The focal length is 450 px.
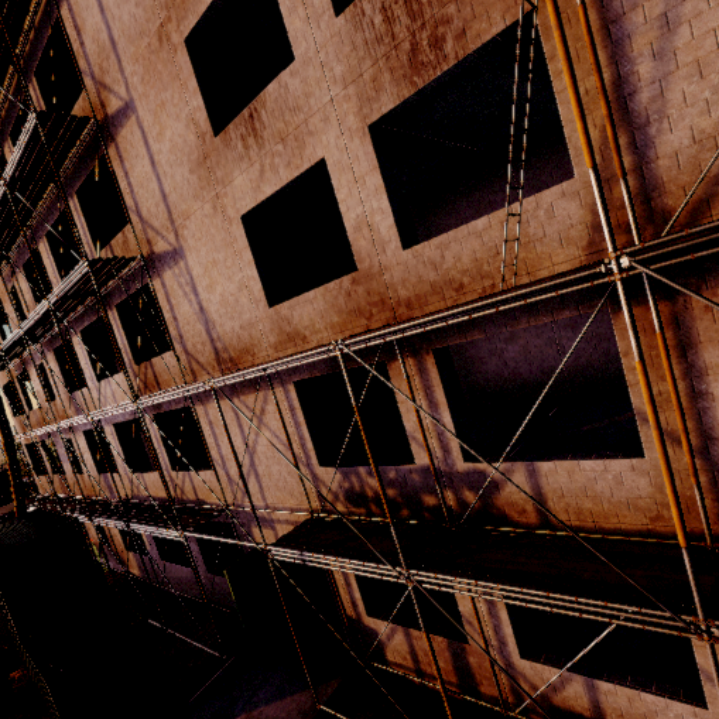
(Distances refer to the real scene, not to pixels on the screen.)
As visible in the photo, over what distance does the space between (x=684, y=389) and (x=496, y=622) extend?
571cm

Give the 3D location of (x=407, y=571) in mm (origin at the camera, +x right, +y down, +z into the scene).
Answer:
(786, 3500, 7332)

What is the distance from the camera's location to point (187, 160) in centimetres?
1130

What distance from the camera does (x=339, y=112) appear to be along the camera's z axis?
818 cm

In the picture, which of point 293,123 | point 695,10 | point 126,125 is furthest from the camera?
point 126,125

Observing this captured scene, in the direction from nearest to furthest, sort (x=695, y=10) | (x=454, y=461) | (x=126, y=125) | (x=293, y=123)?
(x=695, y=10), (x=454, y=461), (x=293, y=123), (x=126, y=125)

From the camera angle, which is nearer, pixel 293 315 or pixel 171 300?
pixel 293 315

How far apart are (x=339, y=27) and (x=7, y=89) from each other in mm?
15566

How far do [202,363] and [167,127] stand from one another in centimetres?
614

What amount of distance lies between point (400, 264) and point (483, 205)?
8361 millimetres

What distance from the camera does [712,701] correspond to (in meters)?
6.48

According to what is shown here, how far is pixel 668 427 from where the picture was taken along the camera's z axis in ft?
19.9

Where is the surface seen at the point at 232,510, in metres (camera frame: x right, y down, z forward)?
(-4.03, 4.80, 14.16)

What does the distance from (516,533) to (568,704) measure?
352 centimetres

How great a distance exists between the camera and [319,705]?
10.2m

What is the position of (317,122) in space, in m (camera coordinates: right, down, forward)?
(-0.79, -4.39, 8.54)

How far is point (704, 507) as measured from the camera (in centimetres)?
578

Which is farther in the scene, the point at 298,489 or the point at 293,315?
the point at 298,489

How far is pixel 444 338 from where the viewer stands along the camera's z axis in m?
7.91

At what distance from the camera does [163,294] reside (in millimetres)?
13599

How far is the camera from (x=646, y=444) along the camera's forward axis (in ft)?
20.6

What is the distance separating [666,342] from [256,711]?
12075 mm

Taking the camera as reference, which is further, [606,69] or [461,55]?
[461,55]
